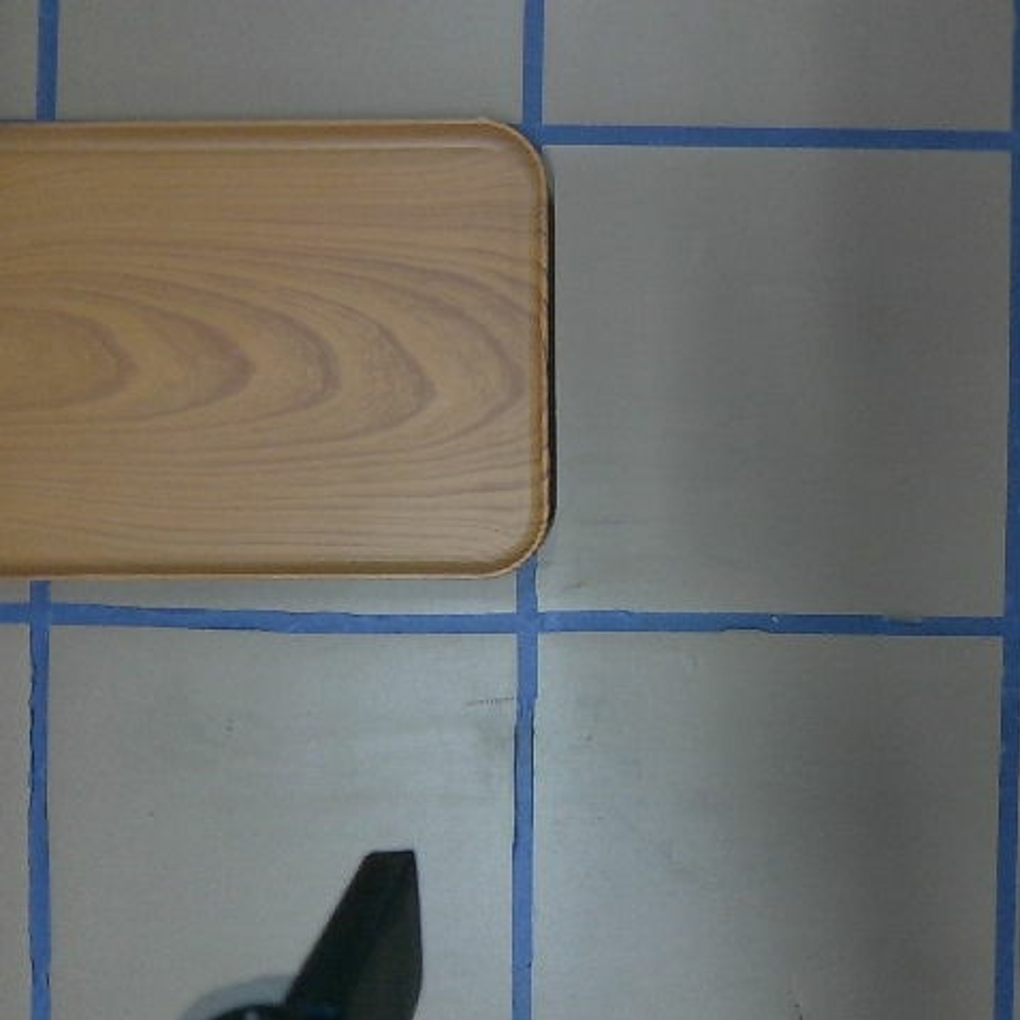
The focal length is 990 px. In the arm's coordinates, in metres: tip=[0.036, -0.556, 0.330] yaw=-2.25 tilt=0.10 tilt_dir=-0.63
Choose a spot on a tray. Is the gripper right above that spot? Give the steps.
Tray: at (250, 346)
Spot straight below the gripper: (666, 625)
Error right in the image ~ -0.205 m
Error up in the image ~ 0.141 m
Image right, in the arm's axes = (cos(yaw), sin(yaw)) = (cos(-2.25), sin(-2.25)) = (-0.628, -0.778)
Image up, in the arm's axes = (-sin(yaw), cos(yaw)) = (0.778, -0.628)
Move = error right * image right + error up * image up = -0.205 * (-0.628, -0.778) + 0.141 * (0.778, -0.628) = (0.238, 0.071) m
Goal = tip + move = (0.036, -0.556) + (0.238, 0.071) = (0.274, -0.485) m
Length of the move = sqrt(0.238**2 + 0.071**2) = 0.248 m
Lined up (within 0.02 m)? 0.248 >= 0.02, so no
